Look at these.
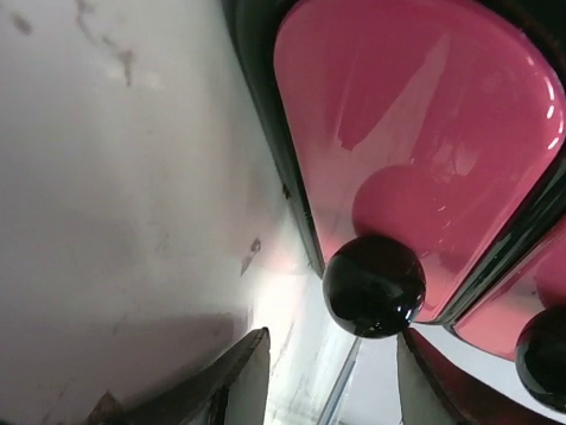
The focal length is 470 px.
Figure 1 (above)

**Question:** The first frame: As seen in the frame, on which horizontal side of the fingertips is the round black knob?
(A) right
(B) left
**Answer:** A

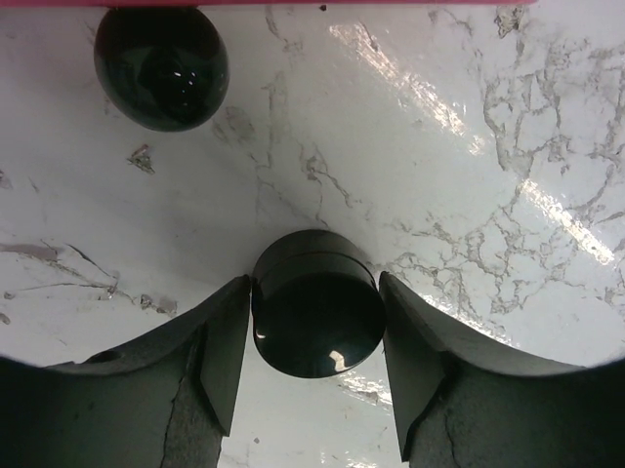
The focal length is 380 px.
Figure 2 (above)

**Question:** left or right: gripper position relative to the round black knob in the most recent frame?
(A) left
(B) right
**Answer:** B

